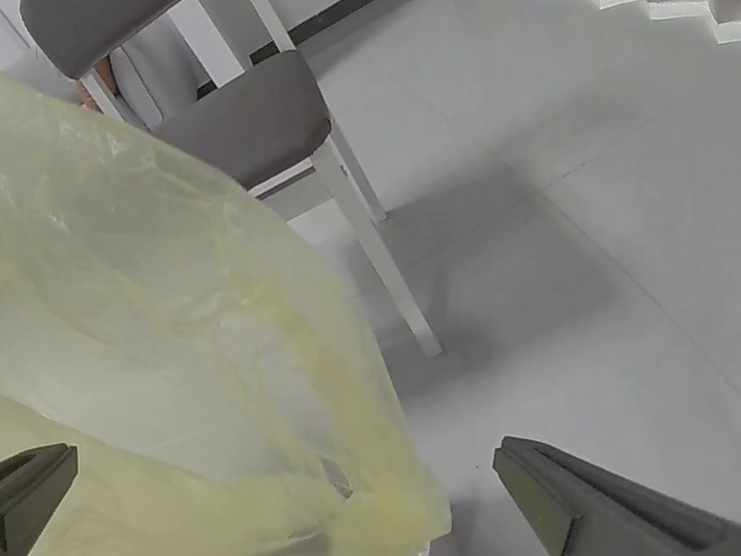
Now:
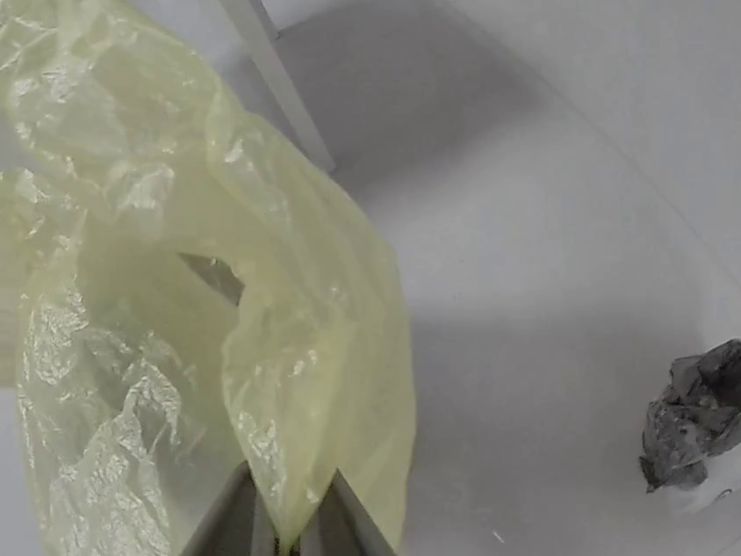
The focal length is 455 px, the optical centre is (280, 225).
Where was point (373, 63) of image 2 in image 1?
[472, 251]
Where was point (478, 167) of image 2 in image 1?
[565, 355]
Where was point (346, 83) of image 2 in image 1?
[449, 269]
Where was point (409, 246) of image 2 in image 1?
[504, 427]
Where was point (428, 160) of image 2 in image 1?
[522, 348]
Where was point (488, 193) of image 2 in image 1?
[573, 380]
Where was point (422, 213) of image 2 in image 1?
[516, 398]
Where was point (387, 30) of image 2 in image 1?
[484, 217]
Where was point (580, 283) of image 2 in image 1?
[649, 461]
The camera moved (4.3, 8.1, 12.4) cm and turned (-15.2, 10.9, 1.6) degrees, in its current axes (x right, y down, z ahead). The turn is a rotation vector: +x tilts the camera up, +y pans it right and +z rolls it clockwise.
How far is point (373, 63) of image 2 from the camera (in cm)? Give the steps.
Match in image 1: (472, 251)
Lens distortion: too large to triangulate
Depth ≈ 69.5 cm
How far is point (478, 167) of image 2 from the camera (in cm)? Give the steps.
Match in image 1: (565, 355)
Lens distortion: too large to triangulate
Depth ≈ 52.8 cm
